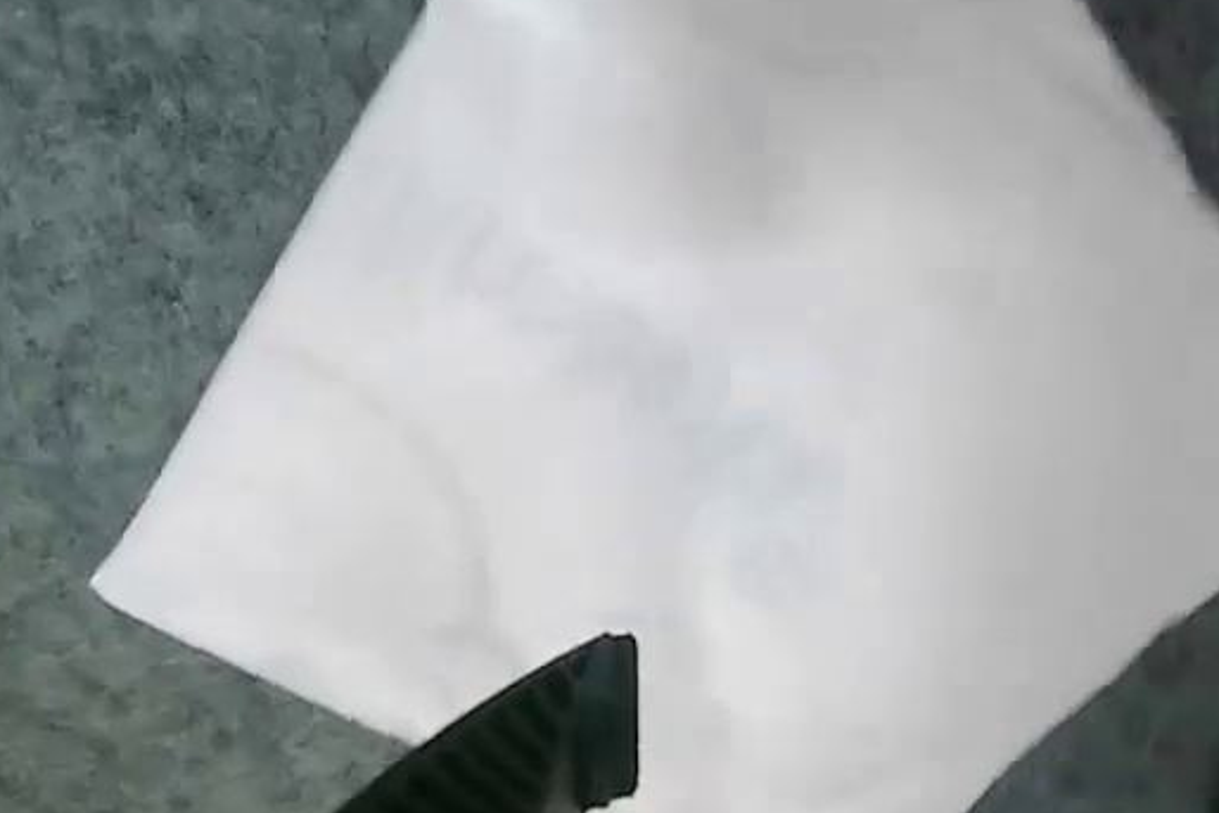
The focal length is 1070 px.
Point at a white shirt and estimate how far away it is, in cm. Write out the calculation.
Position in the image: (741, 451)
Opposite edges: (355, 135), (1194, 610)
Apparent size = sqrt((1194 - 355)^2 + (610 - 135)^2) = 964 px
Physical size: about 17.4 cm
Distance = focal length * physical size / apparent size = 1070 * 17.4 / 964 = 19.3 cm
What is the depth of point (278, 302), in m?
0.190
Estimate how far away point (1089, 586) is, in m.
0.200
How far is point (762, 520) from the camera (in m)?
0.200
